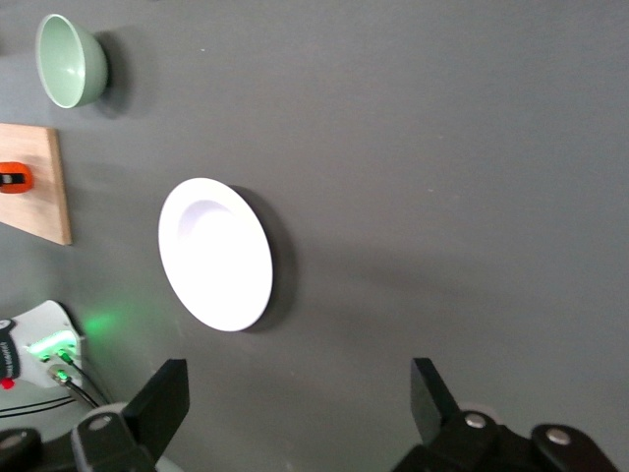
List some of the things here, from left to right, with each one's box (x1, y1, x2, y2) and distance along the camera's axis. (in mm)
1. wooden board: [0, 124, 72, 245]; 822 mm
2. orange and black object: [0, 162, 33, 194]; 787 mm
3. green bowl: [36, 14, 107, 108]; 623 mm
4. white plate: [158, 178, 272, 331]; 562 mm

